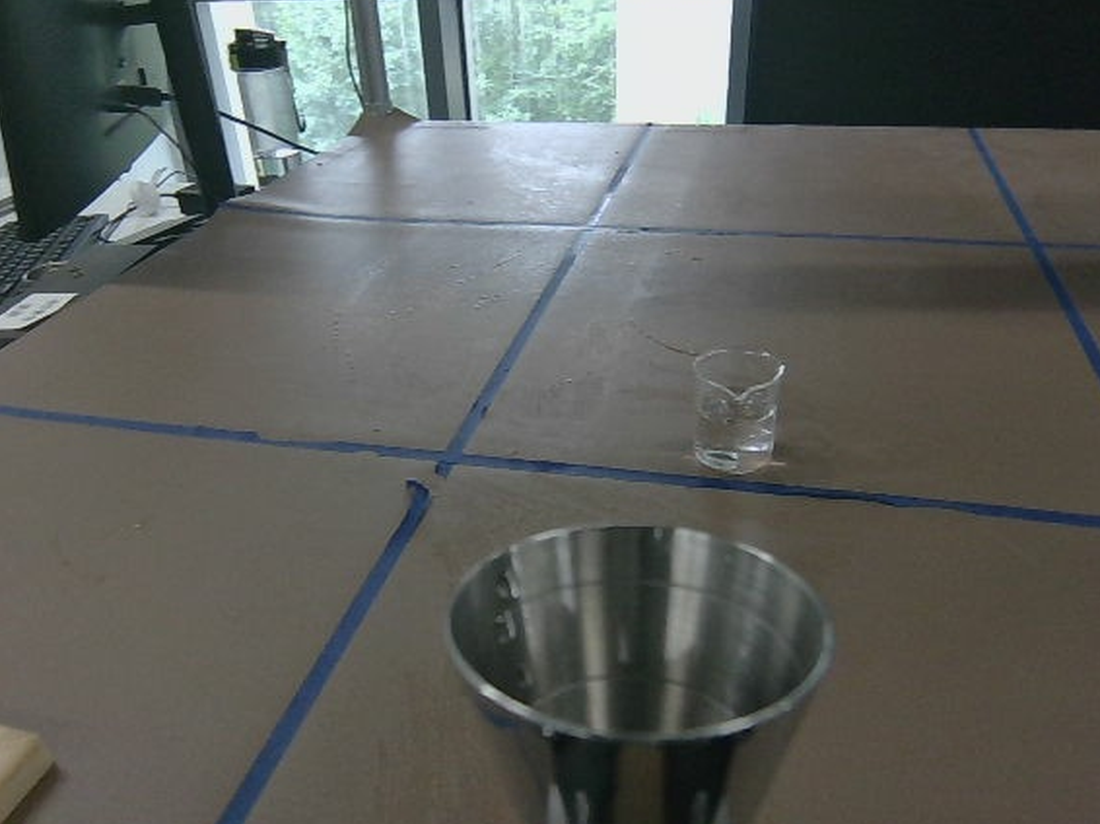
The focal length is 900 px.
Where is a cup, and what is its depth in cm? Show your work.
Position in the image: (743, 449)
Edge pixels: (696, 412), (776, 412)
Apparent size = 776 - 696 = 80 px
Physical size ≈ 4.5 cm
Depth = focal length * physical size / apparent size = 900 * 4.5 / 80 = 50.6 cm
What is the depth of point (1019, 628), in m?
0.407
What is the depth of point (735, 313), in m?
0.700
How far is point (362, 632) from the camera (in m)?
0.426
